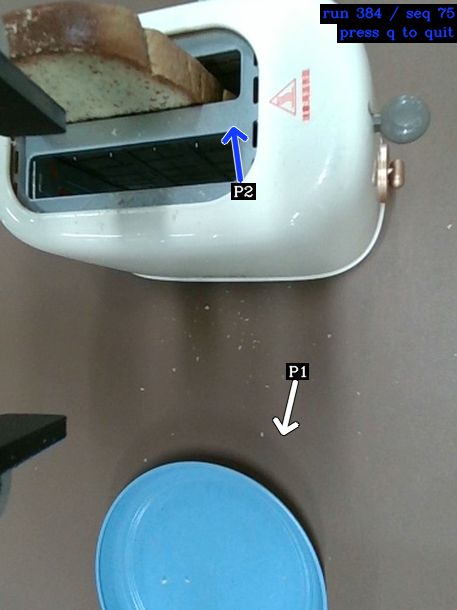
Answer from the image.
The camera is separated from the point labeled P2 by 23 cm.
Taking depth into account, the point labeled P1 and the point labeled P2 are 24 cm apart.
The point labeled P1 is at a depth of 38 cm.
